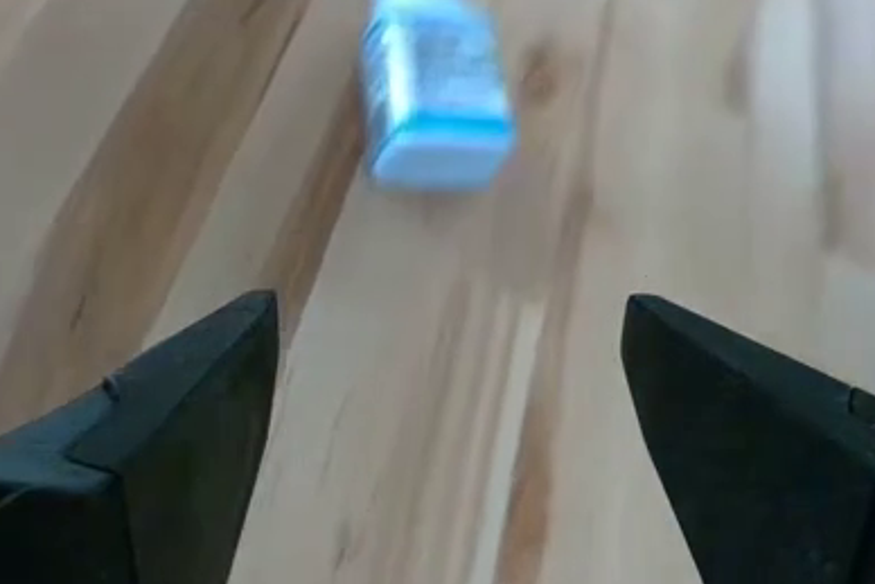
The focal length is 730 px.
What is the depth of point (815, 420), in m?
0.068
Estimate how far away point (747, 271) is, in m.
0.324
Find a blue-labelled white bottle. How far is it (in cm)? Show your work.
Pixel: (436, 102)
Edges: (364, 79), (499, 69)
Span in pixels = sqrt((499 - 364)^2 + (79 - 69)^2) = 135 px
Real span ≈ 5.1 cm
Depth = focal length * real span / span in pixels = 730 * 5.1 / 135 = 27.6 cm
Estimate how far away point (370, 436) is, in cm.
24.0
